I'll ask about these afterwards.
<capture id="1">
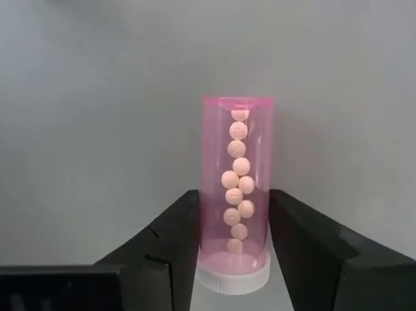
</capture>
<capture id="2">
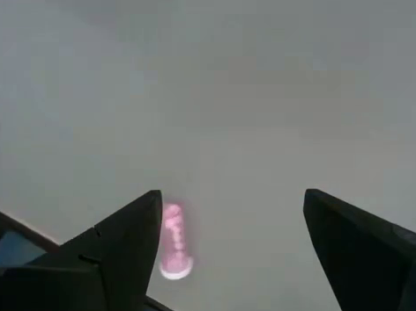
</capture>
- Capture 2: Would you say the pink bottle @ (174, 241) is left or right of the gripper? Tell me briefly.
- Aligning the TCP with the pink bottle @ (174, 241) requires a shift to the left.
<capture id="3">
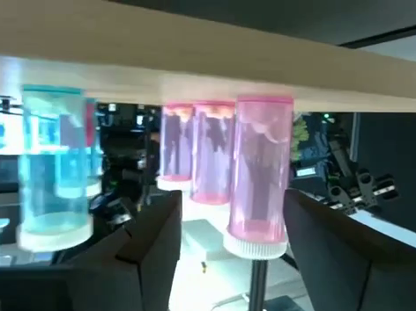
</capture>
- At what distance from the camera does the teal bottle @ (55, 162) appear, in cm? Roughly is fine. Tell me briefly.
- The teal bottle @ (55, 162) has a depth from the camera of 11 cm.
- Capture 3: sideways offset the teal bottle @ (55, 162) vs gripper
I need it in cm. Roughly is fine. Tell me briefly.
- Laterally, the teal bottle @ (55, 162) lies away from the gripper tips by 7 cm left.
